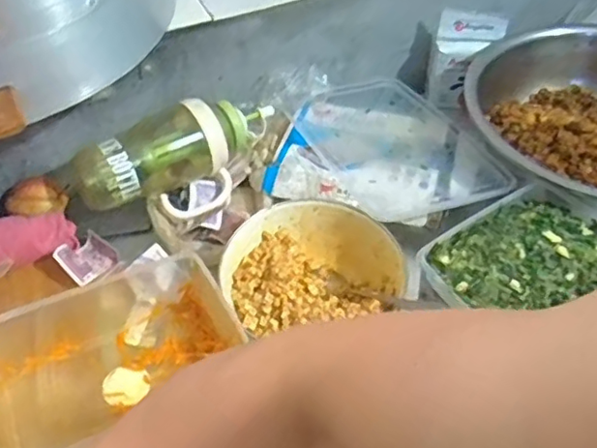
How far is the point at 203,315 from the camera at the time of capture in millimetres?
665

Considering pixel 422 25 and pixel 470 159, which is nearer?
pixel 470 159

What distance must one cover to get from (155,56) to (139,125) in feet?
0.33

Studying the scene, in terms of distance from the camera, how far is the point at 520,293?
62.6cm

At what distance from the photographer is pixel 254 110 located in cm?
84.6

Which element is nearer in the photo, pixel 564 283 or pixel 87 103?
pixel 564 283

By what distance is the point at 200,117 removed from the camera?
0.75 meters

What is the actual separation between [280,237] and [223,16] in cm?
29.5

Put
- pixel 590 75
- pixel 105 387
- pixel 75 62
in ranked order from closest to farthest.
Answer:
pixel 105 387
pixel 75 62
pixel 590 75

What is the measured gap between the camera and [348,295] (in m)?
0.67

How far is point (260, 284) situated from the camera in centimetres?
64.8

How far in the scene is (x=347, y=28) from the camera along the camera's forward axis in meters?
0.84

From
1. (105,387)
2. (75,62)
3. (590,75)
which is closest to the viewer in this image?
(105,387)

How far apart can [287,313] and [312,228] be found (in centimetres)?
13.4

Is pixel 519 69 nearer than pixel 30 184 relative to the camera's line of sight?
No

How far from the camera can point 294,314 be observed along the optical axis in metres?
0.62

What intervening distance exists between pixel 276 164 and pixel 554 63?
1.548ft

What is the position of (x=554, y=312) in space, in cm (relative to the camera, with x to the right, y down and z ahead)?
(10.7, 3.7, 24.7)

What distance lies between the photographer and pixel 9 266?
0.72 metres

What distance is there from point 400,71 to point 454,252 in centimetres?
39.3

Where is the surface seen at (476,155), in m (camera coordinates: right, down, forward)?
(0.238, -0.092, 0.783)

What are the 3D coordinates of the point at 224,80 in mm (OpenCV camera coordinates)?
(-102, -199, 804)

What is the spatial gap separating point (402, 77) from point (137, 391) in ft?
2.02
